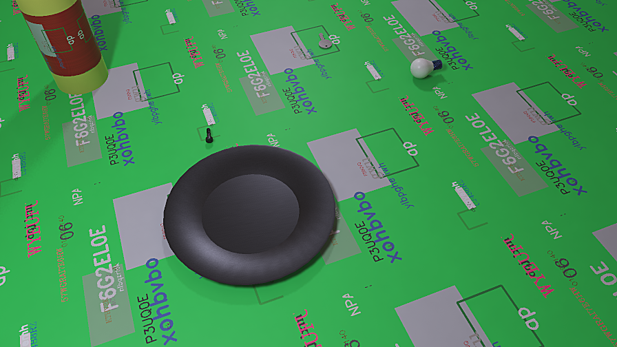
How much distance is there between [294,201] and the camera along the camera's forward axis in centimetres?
75.4

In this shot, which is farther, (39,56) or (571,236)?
(39,56)

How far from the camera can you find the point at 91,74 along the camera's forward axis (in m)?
0.893

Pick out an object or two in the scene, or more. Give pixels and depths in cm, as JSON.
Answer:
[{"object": "key", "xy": [324, 43], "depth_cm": 98.8}, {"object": "plate", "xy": [249, 214], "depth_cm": 74.0}, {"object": "bulb", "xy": [424, 67], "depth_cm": 90.0}]

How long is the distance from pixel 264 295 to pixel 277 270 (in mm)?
35

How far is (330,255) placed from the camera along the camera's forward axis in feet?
2.303

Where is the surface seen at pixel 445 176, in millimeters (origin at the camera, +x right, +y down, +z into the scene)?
(203, 5, 785)

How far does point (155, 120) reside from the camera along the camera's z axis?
86.7 centimetres

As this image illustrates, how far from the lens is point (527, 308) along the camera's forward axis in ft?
2.137

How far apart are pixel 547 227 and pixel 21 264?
707 millimetres

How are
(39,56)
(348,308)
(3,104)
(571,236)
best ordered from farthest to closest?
(39,56) > (3,104) > (571,236) > (348,308)

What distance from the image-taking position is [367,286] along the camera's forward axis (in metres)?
0.673

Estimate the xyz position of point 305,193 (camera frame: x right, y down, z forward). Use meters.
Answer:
(-0.004, 0.029, 0.756)

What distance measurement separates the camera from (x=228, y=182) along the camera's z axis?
2.550 feet

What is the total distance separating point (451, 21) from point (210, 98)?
0.493m

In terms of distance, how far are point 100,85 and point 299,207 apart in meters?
0.438

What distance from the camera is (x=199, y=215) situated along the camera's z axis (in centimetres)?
73.9

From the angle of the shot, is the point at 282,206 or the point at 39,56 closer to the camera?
the point at 282,206
